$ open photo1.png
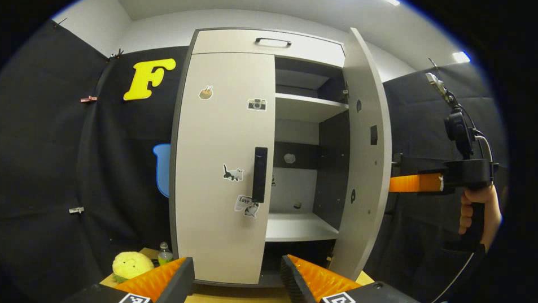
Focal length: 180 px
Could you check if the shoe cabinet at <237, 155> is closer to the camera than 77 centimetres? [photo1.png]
Yes.

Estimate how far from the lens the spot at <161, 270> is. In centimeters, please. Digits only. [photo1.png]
8.9

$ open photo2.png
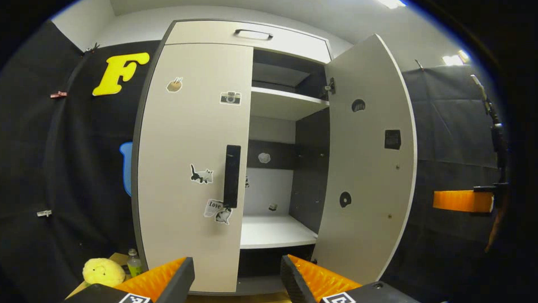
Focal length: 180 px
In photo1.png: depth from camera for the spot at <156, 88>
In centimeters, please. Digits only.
77.7

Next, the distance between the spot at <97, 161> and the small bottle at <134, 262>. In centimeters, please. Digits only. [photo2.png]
56.2

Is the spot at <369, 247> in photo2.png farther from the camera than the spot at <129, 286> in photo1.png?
Yes.

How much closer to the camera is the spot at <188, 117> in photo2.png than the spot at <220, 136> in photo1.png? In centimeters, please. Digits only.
7.2

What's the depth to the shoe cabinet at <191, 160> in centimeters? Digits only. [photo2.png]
36.8

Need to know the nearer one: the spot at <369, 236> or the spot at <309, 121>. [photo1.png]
spot at <369, 236>

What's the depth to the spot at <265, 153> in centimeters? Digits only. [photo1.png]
42.0

